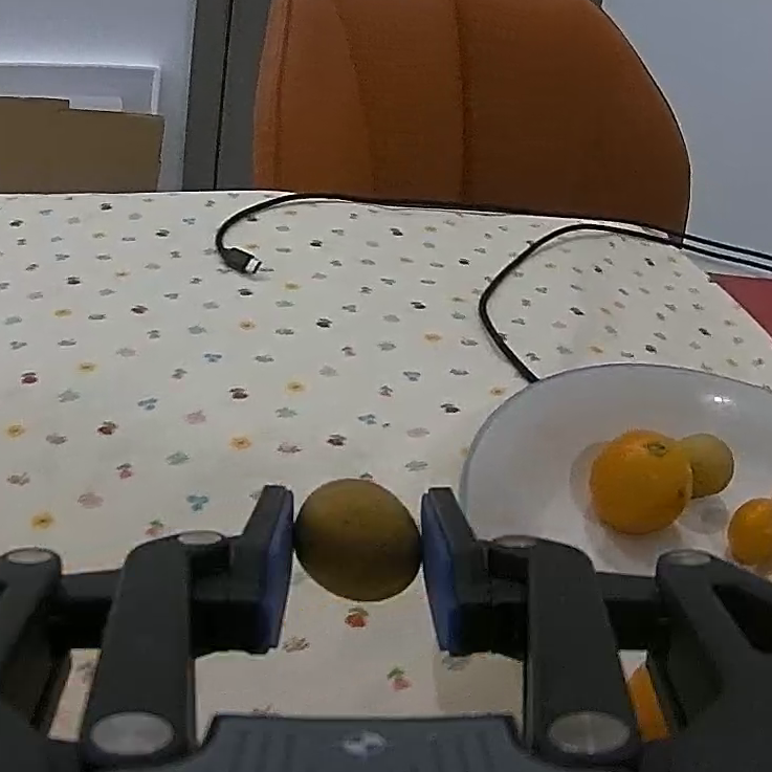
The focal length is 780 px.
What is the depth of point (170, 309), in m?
0.371
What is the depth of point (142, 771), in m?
0.054
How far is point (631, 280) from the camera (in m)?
0.486
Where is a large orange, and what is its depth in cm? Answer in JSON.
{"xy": [640, 475], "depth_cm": 26.1}
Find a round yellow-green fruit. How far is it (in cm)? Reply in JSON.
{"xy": [355, 531], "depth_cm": 13.2}
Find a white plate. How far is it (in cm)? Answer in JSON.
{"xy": [535, 446], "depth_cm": 27.5}
